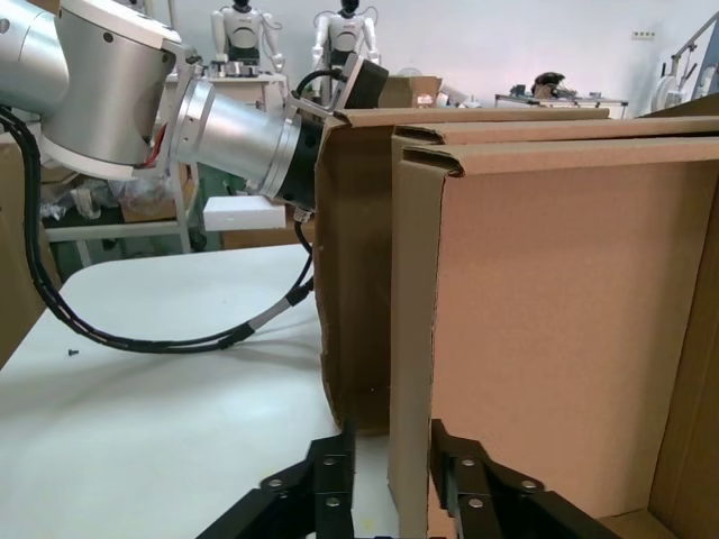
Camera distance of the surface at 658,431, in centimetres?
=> Approximately 27.4 cm.
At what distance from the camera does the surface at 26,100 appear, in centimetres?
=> The camera is 31.4 cm from the surface at 26,100.
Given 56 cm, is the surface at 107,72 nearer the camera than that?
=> Yes.
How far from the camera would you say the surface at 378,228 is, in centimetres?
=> The depth is 32.9 cm.
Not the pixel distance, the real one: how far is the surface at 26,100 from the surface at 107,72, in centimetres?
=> My estimate is 6.2 cm.
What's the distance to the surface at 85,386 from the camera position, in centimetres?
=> 41.8 cm, roughly.
